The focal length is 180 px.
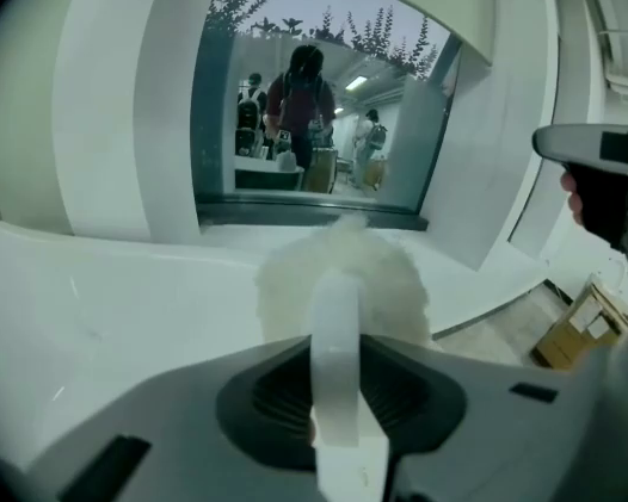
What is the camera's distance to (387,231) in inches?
24.79

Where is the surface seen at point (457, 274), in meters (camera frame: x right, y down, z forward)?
(0.429, 0.075, 0.435)

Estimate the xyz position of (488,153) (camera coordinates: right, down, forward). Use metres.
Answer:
(0.537, -0.312, 0.361)

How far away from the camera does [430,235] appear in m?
0.642

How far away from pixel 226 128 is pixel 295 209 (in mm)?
406

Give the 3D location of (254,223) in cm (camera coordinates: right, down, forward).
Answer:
(-18.2, -8.4, 54.5)

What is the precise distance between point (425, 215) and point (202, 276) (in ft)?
2.580

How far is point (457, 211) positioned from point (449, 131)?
32.3cm

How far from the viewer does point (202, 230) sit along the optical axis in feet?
1.605

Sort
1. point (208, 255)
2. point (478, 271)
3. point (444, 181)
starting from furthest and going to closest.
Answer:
point (444, 181) > point (478, 271) > point (208, 255)

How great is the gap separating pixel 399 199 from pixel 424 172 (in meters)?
0.194

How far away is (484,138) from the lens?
1.195 ft

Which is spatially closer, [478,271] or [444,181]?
[478,271]

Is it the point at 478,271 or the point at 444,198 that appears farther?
the point at 444,198

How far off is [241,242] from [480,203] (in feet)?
2.404

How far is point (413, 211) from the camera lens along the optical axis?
2.379 ft

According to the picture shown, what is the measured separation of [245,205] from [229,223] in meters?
0.076

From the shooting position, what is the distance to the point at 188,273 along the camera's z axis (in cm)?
23.7

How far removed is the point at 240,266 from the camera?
245 mm

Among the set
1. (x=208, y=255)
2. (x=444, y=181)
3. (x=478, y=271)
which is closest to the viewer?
(x=208, y=255)

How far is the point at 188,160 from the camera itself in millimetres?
362

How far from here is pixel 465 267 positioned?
468mm
